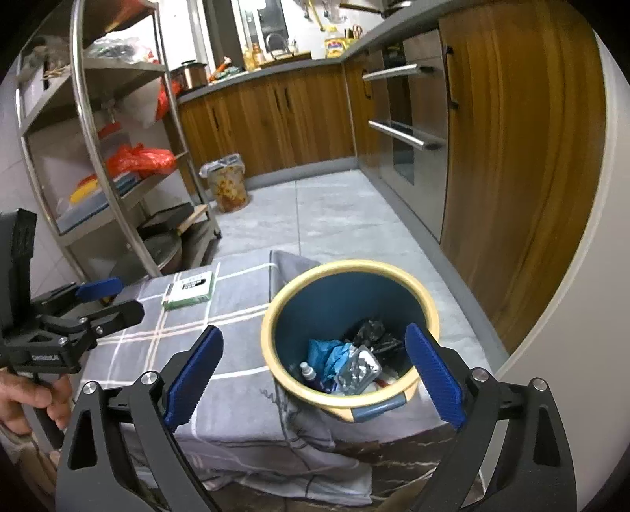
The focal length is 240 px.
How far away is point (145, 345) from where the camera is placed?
38.8 cm

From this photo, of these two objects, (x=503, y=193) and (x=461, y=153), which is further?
(x=461, y=153)

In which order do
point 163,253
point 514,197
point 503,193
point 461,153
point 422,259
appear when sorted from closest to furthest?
1. point 514,197
2. point 503,193
3. point 461,153
4. point 163,253
5. point 422,259

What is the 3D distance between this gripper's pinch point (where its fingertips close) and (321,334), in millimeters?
385

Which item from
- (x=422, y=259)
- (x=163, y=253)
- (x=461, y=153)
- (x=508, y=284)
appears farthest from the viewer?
(x=422, y=259)

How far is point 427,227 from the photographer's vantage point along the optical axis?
748 millimetres

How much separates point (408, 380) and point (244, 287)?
354 millimetres

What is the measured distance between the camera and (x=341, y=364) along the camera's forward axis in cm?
43.2

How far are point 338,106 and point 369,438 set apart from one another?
1.615 meters

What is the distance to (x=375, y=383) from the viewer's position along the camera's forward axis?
1.298 ft

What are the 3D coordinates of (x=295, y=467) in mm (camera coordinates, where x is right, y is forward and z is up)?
(-33, 288, -338)

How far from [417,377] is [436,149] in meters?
0.554

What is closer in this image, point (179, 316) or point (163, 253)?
point (179, 316)

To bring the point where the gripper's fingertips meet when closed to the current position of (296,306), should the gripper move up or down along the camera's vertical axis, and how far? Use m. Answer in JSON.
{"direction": "down", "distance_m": 0.044}

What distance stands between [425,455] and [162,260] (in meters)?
0.855

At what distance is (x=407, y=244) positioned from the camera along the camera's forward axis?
86.5 centimetres

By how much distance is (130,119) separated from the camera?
80.4 cm

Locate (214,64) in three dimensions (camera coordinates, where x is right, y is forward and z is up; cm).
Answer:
(-90.0, 148.0, 173.9)

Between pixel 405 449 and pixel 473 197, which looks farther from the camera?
pixel 473 197

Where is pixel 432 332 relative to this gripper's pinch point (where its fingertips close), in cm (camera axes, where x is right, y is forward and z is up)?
(15.6, 16.1, -6.0)

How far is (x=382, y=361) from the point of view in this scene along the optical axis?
396 mm

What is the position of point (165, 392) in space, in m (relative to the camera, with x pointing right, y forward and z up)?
(-0.052, 0.063, -0.046)

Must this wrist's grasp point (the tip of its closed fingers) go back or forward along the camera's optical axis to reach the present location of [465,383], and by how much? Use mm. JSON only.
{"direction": "back", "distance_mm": 64}

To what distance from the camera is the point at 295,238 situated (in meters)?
1.026

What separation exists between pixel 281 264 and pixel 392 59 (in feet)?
2.431

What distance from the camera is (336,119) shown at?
135.8 cm

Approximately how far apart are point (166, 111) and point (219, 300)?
1.363 meters
